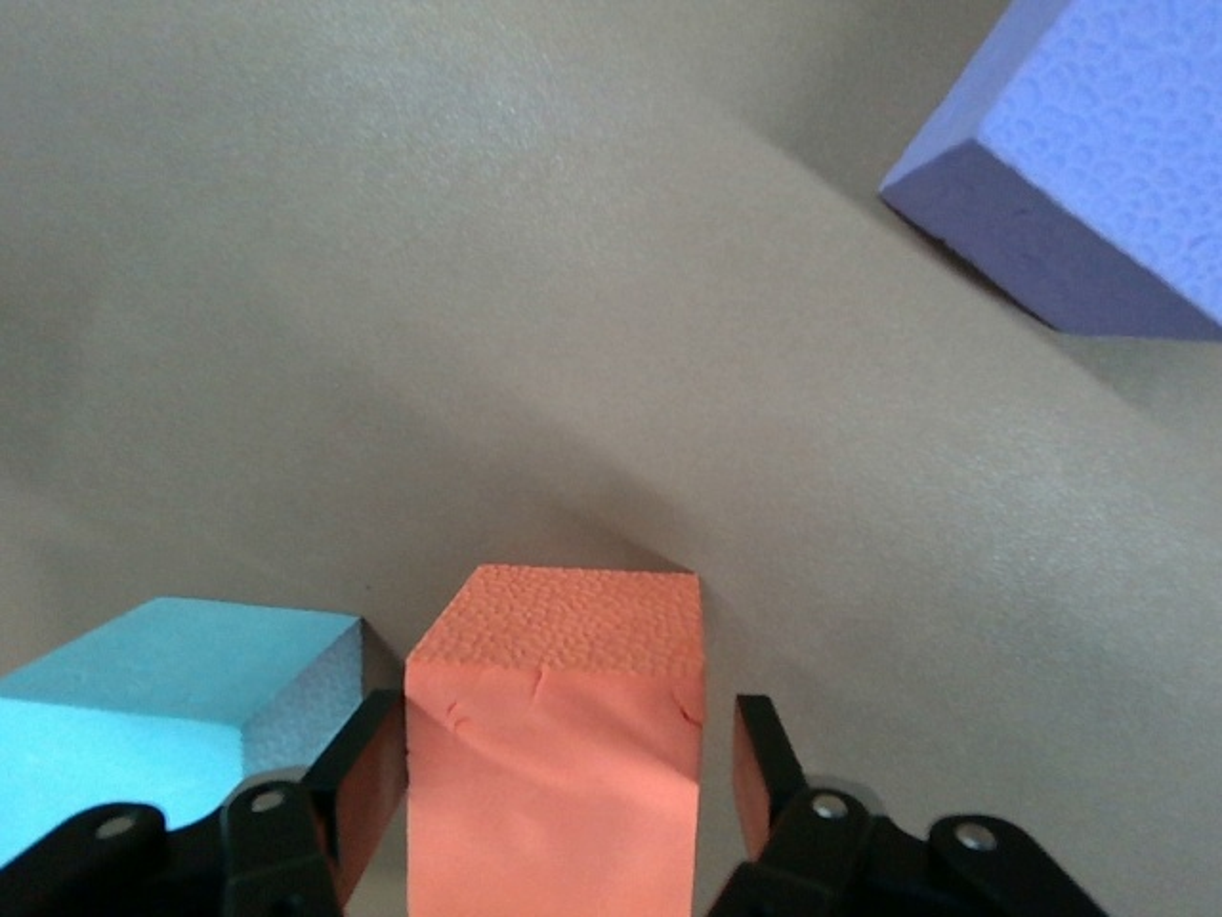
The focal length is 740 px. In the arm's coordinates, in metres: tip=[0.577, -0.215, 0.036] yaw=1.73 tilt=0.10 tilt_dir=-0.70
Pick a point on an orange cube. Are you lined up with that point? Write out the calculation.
Orange cube: at (556, 652)
Spot straight below the gripper: (570, 746)
Error right in the image ≈ -0.001 m
Error up in the image ≈ 0.025 m
Image right, in the arm's axes = (cos(yaw), sin(yaw)) = (cos(1.73), sin(1.73)) = (-0.159, 0.987)
Image up, in the arm's axes = (-sin(yaw), cos(yaw)) = (-0.987, -0.159)
Move = error right · image right + error up · image up = -0.001 · (-0.159, 0.987) + 0.025 · (-0.987, -0.159) = (-0.025, -0.005) m
Goal = tip + move = (0.577, -0.215) + (-0.025, -0.005) = (0.552, -0.220) m
Distance to move = √((-0.025)² + (-0.005)²) = 0.025 m
Lined up (within 0.02 m)? 0.025 ≥ 0.02, so no
